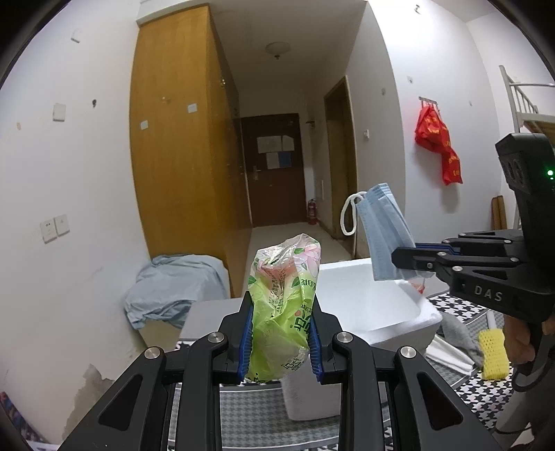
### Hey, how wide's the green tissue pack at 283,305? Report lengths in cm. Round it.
3 cm.

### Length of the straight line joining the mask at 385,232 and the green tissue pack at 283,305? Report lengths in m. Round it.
0.13 m.

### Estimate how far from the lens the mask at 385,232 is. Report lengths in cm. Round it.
18 cm.

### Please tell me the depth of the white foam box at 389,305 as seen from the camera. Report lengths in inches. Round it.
10 in.

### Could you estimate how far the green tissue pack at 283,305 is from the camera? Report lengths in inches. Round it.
4 in.

